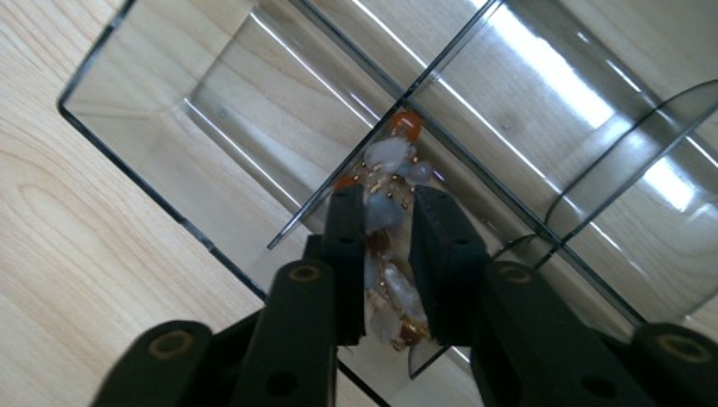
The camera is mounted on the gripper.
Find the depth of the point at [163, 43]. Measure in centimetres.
I'd say 12.9 centimetres.
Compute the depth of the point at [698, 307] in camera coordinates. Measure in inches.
Estimated at 4.8 inches.
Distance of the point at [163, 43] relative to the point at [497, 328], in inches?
Roughly 5.5 inches in a straight line.
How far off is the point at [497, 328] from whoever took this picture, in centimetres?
About 6.3 centimetres from the camera.
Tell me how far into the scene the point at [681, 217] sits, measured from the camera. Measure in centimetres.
Close to 11.8 centimetres.
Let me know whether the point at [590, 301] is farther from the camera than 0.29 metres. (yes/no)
No.
